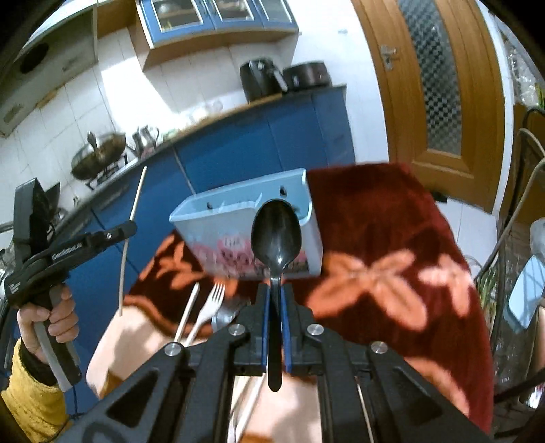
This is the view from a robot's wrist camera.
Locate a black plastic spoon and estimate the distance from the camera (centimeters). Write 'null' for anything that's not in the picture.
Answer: column 277, row 235, 12.9 cm
